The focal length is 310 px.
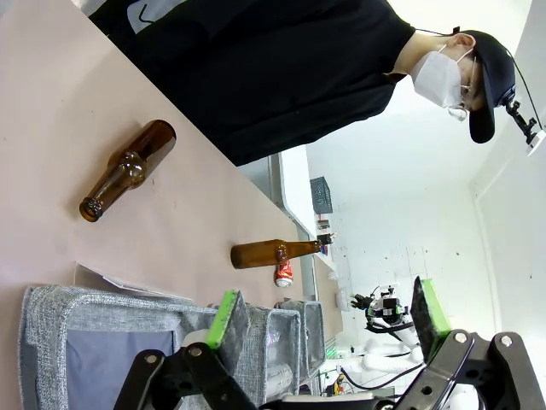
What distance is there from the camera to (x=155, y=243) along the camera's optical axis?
1.401ft

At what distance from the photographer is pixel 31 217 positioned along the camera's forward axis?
0.783ft

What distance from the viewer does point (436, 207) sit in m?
3.446

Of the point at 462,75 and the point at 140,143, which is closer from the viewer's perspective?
the point at 140,143

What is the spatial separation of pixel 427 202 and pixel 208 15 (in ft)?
12.047

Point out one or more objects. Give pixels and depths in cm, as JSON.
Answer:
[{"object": "Bottle basket", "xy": [50, 307], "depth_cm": 19.0}]

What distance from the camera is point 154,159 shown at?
15.24 inches

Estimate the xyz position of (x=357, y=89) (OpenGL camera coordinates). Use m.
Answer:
(0.187, 0.268, -0.637)

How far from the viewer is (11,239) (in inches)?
8.31

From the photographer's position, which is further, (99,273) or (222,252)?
(222,252)

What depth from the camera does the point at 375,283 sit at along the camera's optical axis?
11.430 ft

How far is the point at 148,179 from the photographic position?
43.6 cm

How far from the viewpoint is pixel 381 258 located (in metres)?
3.556

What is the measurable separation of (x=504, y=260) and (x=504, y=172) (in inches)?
37.86

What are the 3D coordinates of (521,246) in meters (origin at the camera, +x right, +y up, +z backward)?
(2.471, -0.365, -2.349)

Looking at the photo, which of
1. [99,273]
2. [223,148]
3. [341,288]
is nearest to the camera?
[99,273]

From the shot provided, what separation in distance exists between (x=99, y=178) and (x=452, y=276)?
3683 millimetres

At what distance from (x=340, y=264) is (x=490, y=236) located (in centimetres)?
189.2
